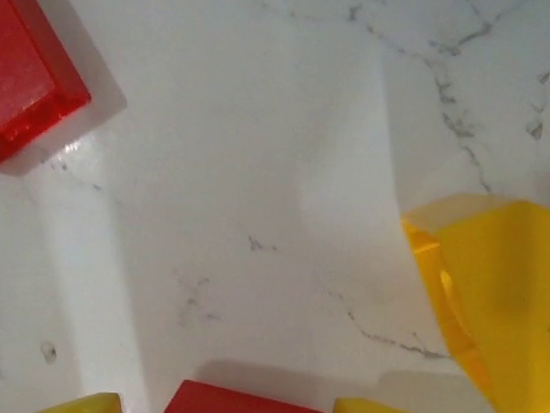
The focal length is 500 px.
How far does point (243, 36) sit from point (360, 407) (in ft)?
0.249

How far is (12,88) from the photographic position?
0.311 feet

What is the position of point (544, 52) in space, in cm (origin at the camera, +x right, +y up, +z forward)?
(5.2, 2.9, 10.3)

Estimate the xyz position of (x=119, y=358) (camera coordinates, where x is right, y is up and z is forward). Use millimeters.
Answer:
(-36, -35, 112)

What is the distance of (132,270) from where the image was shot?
11.1 cm

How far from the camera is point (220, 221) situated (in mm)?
109

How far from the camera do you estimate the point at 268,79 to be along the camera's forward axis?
0.350ft

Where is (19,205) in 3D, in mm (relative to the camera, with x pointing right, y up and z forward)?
(-60, 0, 112)

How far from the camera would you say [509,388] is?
7.6 cm

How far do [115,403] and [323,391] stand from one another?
4.7cm

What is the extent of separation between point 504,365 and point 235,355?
0.182 ft

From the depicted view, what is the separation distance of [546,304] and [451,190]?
3.6 centimetres

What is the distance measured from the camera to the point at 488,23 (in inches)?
4.07

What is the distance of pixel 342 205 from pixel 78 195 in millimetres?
59

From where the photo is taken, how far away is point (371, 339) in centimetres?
10.8

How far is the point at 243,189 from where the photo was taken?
0.108 metres

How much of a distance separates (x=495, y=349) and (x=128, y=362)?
0.077m

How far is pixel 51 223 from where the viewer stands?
112 mm
